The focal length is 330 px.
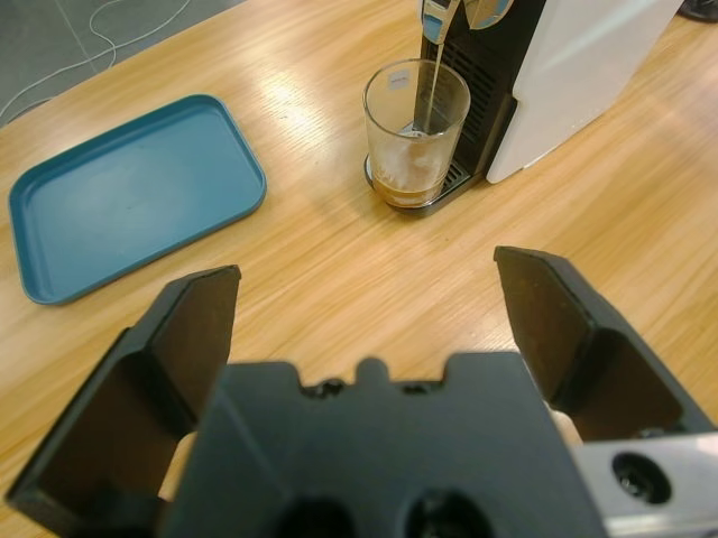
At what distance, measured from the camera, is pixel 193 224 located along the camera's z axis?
318 mm

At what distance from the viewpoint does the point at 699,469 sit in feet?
0.147

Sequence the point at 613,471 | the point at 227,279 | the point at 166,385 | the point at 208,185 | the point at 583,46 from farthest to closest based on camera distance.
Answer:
the point at 208,185 > the point at 583,46 > the point at 227,279 > the point at 166,385 > the point at 613,471

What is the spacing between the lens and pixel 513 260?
0.108 meters

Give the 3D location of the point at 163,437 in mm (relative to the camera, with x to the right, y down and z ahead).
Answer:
(-49, 35, 79)

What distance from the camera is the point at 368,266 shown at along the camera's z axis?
0.301m

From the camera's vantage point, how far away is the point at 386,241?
309mm

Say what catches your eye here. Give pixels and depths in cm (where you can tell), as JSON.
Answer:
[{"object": "tray", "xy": [129, 196], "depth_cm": 33.2}, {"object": "glass", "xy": [415, 128]}]

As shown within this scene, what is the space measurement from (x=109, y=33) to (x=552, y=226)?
2246mm

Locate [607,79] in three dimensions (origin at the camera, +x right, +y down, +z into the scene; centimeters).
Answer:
(20.6, -18.1, 27.9)

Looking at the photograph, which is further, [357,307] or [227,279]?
[357,307]

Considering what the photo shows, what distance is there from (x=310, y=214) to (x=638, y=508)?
31.1 cm

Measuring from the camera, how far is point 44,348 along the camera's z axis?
0.927 ft

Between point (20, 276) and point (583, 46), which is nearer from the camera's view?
point (583, 46)

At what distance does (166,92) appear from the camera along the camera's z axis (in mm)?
382

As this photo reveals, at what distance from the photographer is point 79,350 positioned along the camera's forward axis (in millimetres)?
281

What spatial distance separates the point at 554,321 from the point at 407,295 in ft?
0.676

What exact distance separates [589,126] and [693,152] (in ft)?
0.355
